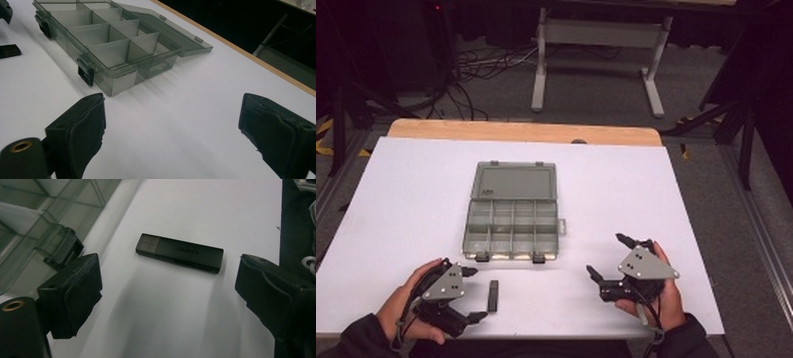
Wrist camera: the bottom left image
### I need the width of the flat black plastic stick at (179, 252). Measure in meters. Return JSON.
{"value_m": 0.017}

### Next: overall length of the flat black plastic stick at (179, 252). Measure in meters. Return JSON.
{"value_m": 0.062}

